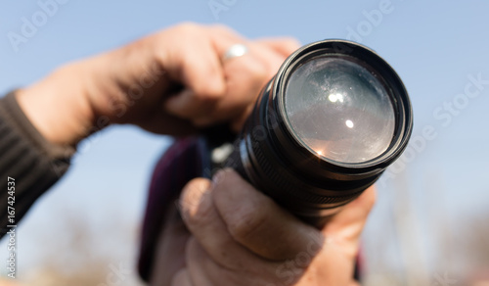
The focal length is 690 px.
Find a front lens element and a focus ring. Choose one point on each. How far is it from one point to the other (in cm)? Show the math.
Front lens element: pixel (339, 110), depth ≈ 40.0 cm
Focus ring: pixel (289, 180), depth ≈ 41.4 cm
Difference across the image ≈ 5.0 cm
Depth difference = 41.4 - 40.0 = 1.4 cm
Distance = sqrt(difference across the image^2 + depth difference^2) = sqrt(5.0^2 + 1.4^2) = 5.2 cm
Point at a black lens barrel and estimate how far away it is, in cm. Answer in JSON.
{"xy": [297, 162], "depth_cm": 39.5}
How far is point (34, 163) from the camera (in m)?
0.520
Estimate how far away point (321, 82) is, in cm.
40.4
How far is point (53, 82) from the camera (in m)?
0.563
